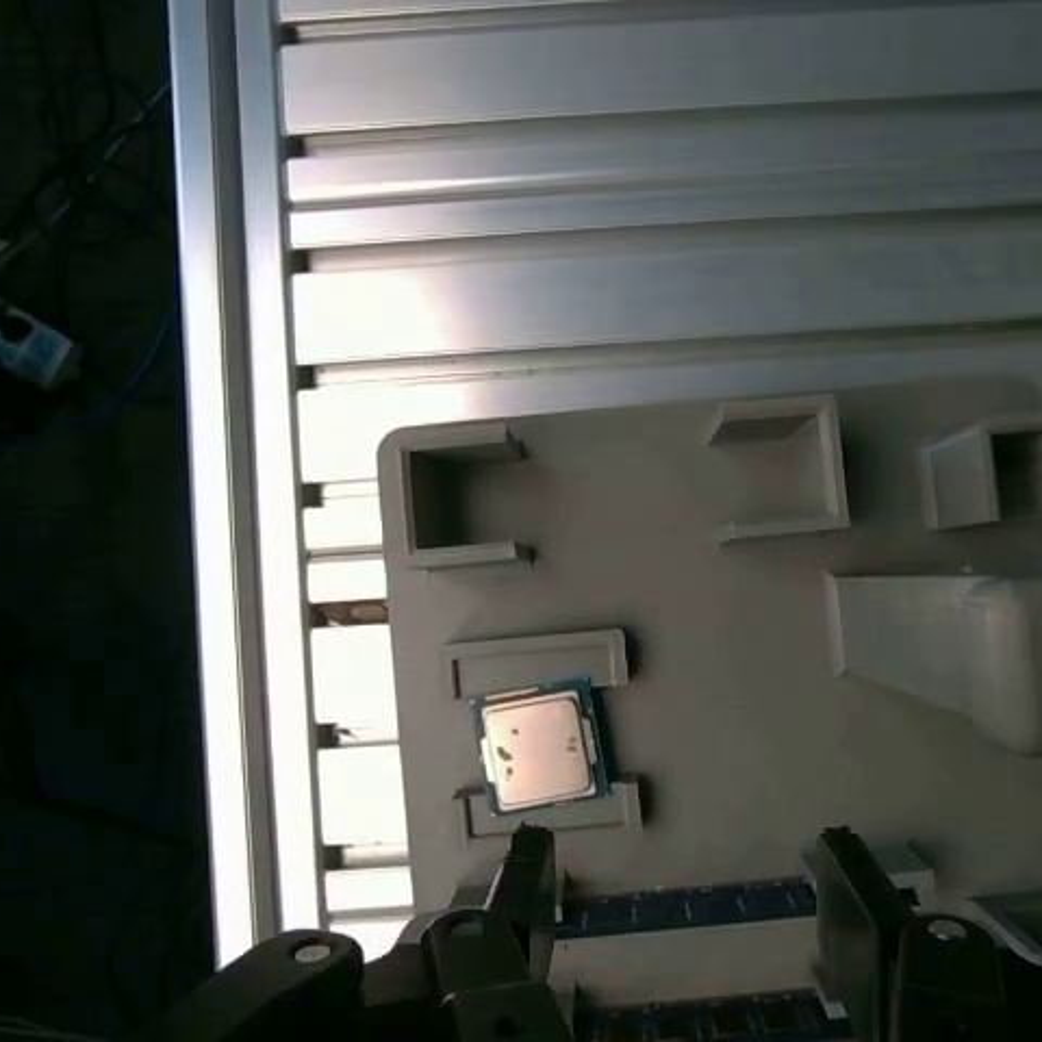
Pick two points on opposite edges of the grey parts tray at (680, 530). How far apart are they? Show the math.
True size ~ 15.4 cm
Edges: (711, 401), (749, 877)
Apparent size = sqrt((749 - 711)**2 + (877 - 401)**2) = 478 px
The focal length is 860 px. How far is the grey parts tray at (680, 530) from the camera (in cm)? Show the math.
Depth = focal length * true size / apparent size = 860 * 15.4 / 478 = 27.7 cm
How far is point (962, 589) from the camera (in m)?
0.158
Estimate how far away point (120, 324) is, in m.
1.123
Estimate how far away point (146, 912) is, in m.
1.086
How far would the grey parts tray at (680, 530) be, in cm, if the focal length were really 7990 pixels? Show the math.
Depth = focal length * true size / apparent size = 7990 * 15.4 / 478 = 257.4 cm
